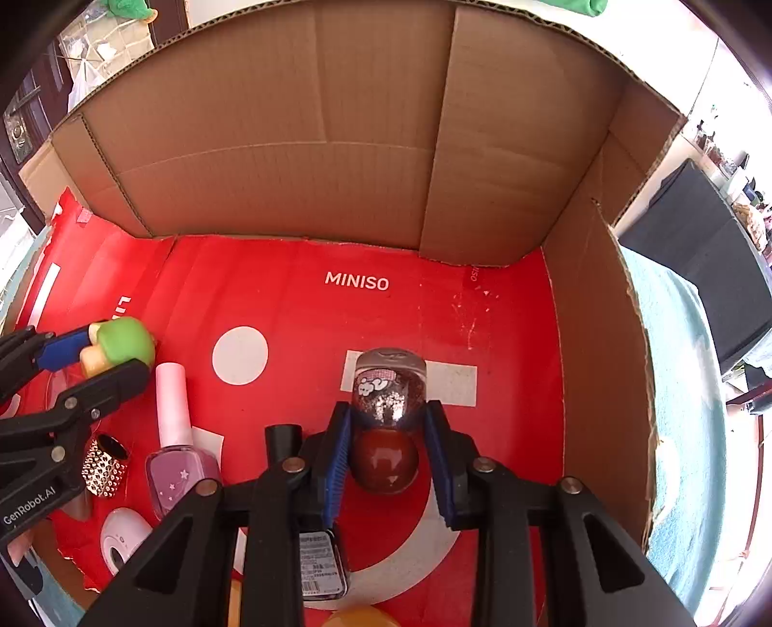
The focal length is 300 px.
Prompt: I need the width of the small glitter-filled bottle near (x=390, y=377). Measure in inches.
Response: 0.9in

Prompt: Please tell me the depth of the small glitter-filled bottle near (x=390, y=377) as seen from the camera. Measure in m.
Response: 0.106m

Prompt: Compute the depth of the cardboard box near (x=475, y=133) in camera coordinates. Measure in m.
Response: 0.092m

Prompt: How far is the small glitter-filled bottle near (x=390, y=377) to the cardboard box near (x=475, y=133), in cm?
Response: 10.1cm

